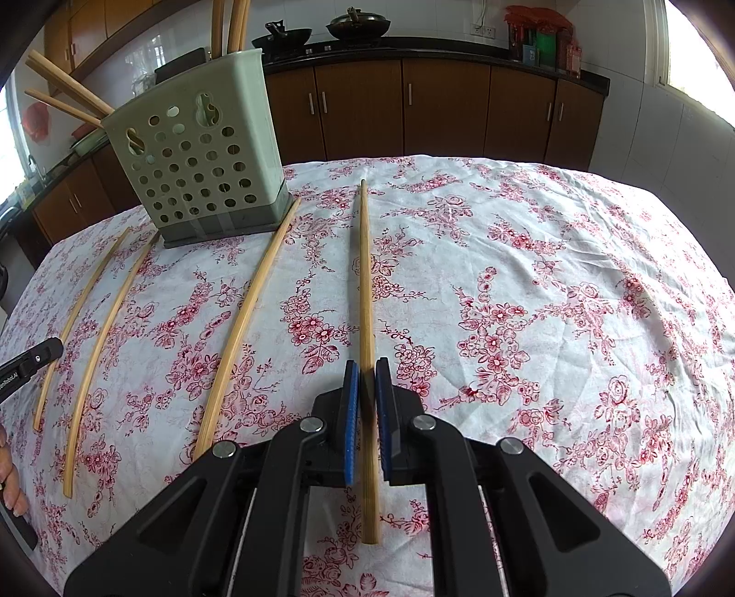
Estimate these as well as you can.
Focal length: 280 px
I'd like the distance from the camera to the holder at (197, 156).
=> 15.9 cm
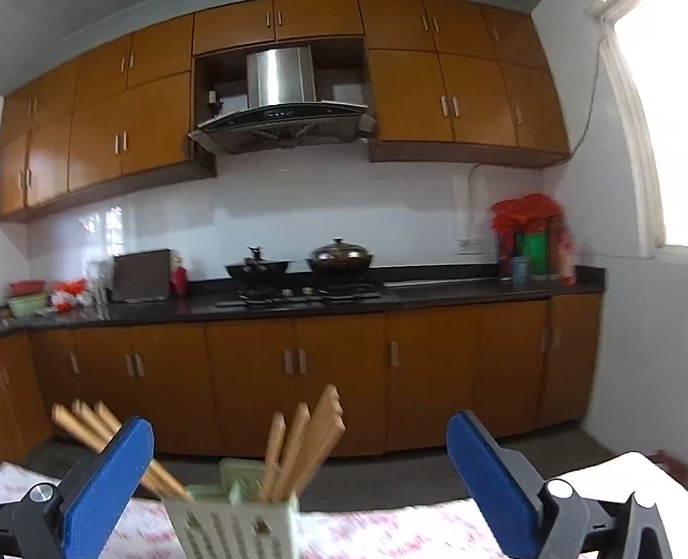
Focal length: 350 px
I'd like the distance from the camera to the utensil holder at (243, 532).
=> 26.2 cm
